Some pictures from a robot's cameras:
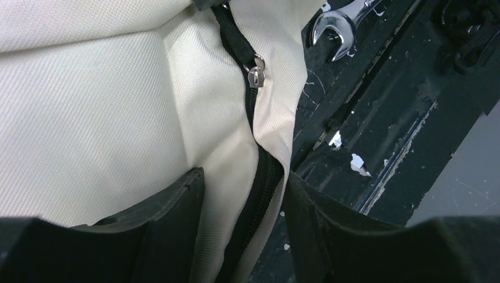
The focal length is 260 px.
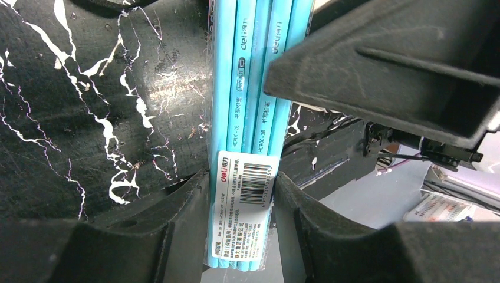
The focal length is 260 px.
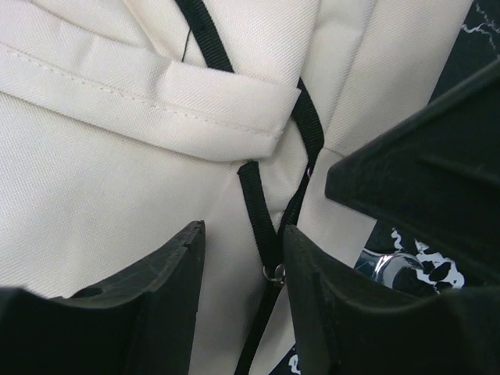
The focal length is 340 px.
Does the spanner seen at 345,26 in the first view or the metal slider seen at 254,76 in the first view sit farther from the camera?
spanner
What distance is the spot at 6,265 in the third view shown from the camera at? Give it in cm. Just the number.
14.8
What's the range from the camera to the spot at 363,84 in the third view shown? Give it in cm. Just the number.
16.4
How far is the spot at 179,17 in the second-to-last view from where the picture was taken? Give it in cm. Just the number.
21.9
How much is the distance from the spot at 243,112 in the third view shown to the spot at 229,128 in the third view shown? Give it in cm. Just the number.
1.0
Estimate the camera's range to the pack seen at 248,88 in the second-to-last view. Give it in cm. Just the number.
11.1
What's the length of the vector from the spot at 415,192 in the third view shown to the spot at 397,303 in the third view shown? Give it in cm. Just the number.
4.1
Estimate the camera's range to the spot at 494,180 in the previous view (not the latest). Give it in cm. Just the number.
63.7
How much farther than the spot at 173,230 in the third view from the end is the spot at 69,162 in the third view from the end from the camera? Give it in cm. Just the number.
3.4
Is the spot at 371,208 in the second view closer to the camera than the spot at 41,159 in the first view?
no
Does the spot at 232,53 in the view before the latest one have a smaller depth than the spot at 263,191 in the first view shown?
yes
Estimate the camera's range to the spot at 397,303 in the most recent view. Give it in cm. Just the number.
6.9
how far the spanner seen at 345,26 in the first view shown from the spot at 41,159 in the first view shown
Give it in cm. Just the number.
20.5
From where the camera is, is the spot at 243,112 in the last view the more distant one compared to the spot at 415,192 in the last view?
yes
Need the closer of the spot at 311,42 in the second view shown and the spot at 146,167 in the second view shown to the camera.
spot at 311,42 in the second view shown
